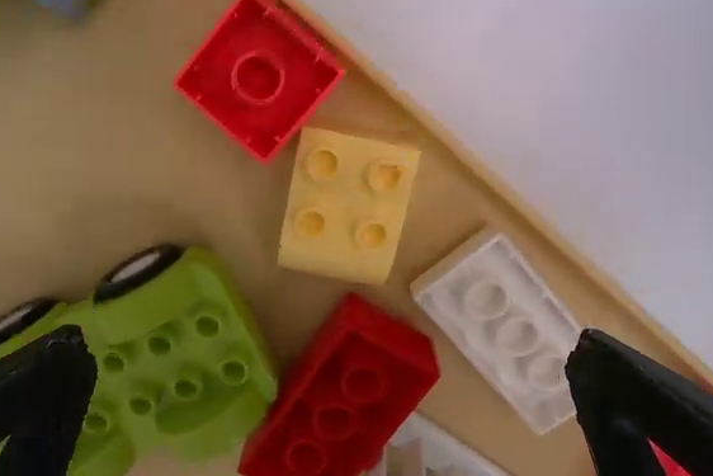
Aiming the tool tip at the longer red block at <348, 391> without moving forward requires 0.6 cm to the right and 4.8 cm down.
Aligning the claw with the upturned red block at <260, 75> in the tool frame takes 1.7 cm to the left and 4.0 cm up.
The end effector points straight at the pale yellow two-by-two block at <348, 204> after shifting 0.5 cm to the right and 0.8 cm up.
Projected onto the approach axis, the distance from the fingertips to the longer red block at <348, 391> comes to 3.2 cm.
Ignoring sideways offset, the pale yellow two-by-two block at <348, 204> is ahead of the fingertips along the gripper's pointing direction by 4.5 cm.
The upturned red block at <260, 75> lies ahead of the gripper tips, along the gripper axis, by 5.3 cm.
